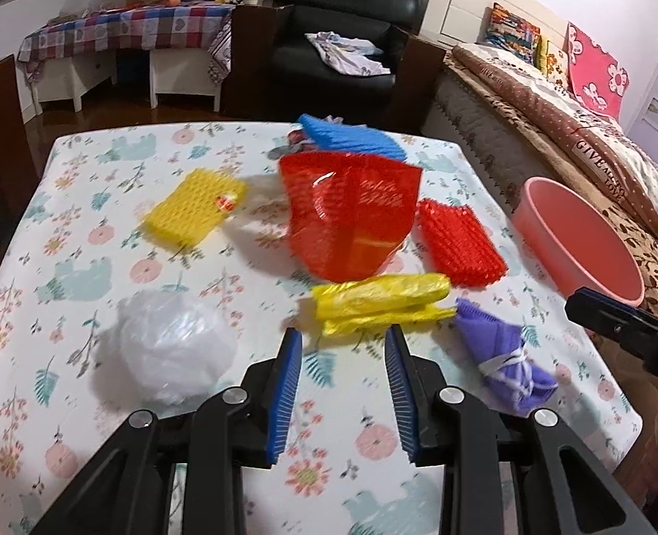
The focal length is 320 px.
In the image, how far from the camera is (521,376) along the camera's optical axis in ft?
0.573

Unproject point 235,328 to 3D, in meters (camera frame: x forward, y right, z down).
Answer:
(0.187, -0.057, 0.037)

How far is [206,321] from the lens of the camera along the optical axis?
0.438 feet

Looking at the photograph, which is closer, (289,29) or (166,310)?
(166,310)

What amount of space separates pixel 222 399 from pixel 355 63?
1368 millimetres

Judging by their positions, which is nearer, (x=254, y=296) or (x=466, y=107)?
(x=254, y=296)

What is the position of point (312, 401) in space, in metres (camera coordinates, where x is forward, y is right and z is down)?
(0.167, -0.010, 0.074)

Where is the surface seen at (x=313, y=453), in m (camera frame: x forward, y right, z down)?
(0.146, -0.009, 0.097)

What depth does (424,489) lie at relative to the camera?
0.139 m

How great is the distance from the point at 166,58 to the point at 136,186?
1357 millimetres

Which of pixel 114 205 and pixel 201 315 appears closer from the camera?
pixel 201 315

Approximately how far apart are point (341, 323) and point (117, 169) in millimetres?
256

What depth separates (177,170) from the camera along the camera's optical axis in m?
0.269

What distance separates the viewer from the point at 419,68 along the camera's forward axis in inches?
44.22

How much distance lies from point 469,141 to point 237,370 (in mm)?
1074

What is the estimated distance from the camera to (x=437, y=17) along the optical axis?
134.4 centimetres

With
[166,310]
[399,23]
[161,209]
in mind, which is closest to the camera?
[166,310]

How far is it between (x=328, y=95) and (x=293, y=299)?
1241mm

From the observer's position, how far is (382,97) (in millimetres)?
1199

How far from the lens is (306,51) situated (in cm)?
111.8

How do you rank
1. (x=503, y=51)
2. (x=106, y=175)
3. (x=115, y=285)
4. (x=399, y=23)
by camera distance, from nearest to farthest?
(x=115, y=285) < (x=106, y=175) < (x=503, y=51) < (x=399, y=23)

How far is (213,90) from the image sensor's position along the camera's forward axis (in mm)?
1254

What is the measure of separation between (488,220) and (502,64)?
115.1 cm
